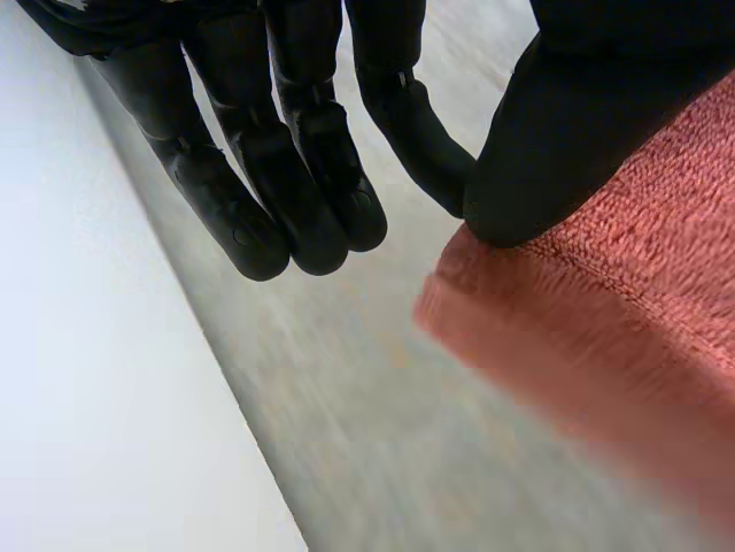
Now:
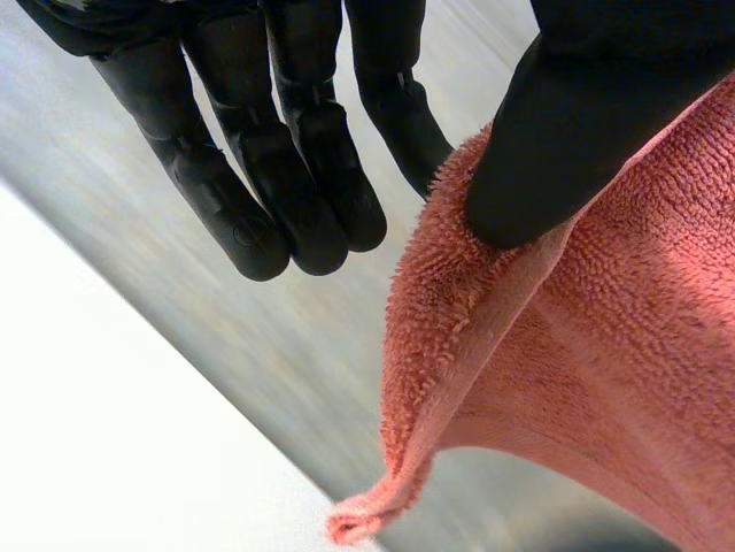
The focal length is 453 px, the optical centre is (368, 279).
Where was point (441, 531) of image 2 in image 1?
out of view
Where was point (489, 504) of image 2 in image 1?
out of view
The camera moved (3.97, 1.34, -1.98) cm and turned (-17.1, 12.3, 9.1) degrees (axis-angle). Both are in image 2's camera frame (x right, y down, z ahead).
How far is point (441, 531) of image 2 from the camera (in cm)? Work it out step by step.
Same point in image 1: out of view, so can't triangulate
Depth by eye ≈ 60.3 cm
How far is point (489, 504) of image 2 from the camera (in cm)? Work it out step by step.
Same point in image 1: out of view, so can't triangulate
Depth by eye ≈ 59.1 cm
